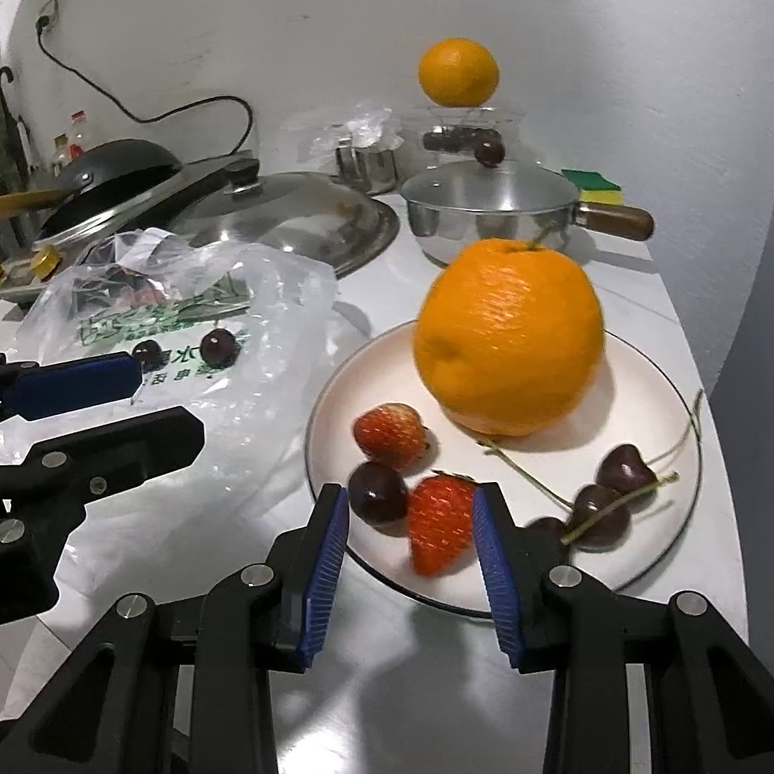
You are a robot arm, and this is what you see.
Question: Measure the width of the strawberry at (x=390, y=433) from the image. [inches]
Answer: 1.2 in

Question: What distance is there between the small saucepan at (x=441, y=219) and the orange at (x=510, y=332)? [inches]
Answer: 8.0 in

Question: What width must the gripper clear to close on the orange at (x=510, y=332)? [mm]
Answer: 81 mm

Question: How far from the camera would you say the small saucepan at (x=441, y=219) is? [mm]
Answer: 334 mm

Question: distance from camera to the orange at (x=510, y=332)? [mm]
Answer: 164 mm

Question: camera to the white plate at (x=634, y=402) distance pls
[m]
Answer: 0.213 m

